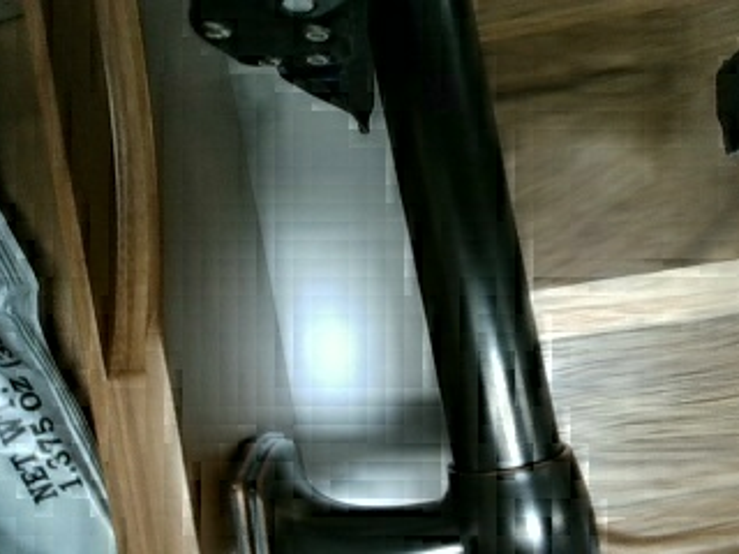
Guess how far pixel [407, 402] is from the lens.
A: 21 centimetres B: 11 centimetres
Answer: A
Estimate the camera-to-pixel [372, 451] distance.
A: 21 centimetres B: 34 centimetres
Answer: A
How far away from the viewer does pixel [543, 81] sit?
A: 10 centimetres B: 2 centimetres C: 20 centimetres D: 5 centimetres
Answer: C
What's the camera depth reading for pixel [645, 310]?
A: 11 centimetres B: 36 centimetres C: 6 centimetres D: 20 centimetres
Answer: D
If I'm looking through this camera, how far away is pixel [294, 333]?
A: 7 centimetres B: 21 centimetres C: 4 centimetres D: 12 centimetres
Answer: B
